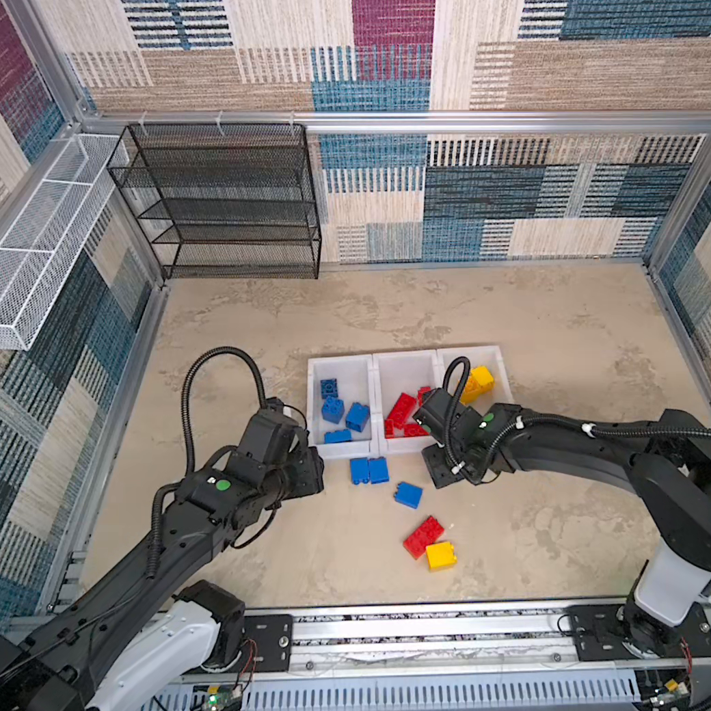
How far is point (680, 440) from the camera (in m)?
0.521
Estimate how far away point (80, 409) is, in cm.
95.2
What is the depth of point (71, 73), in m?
0.891
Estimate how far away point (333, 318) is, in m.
1.130
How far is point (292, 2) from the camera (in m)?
0.808
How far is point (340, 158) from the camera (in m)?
1.048
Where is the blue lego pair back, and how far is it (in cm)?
(372, 471), 90.3 cm
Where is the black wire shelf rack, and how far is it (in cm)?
(213, 200), 111.4 cm
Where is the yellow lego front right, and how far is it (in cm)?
(441, 554), 80.6 cm
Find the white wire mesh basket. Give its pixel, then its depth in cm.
(17, 287), 73.7 cm
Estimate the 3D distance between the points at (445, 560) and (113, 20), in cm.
99.6
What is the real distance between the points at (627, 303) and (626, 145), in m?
0.341
